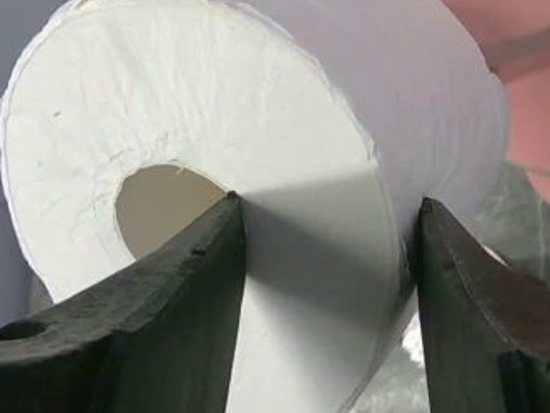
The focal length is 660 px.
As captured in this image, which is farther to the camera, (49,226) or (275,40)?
(49,226)

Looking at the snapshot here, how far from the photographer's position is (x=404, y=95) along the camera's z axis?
5.56 inches

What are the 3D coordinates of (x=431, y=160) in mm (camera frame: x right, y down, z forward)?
(35, -11, 146)

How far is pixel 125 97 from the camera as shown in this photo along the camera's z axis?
0.143 metres

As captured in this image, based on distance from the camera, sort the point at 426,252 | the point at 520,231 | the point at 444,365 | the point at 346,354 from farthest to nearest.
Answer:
the point at 520,231 > the point at 346,354 > the point at 426,252 > the point at 444,365

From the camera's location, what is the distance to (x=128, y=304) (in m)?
0.090

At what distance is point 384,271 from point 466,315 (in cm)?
4.9

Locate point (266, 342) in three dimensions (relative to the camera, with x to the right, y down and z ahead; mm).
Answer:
(-1, 30, 153)

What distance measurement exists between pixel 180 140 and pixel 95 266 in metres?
0.048

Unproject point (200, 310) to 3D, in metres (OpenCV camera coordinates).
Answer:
(-0.012, 0.017, 0.109)

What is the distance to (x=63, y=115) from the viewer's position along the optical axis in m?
0.153

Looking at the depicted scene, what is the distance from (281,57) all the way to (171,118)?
0.030 metres

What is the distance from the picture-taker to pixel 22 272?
1019 mm

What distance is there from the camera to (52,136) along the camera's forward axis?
157mm

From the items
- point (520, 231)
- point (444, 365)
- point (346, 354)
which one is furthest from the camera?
point (520, 231)

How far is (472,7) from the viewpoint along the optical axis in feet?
0.753

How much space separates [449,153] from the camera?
0.159 m

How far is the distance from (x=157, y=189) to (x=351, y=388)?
0.063 metres

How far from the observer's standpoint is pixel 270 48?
0.400 ft

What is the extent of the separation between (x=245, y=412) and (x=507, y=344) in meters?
0.107

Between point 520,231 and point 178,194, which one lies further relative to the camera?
point 520,231

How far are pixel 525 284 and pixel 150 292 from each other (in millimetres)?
53

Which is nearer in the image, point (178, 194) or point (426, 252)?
point (426, 252)
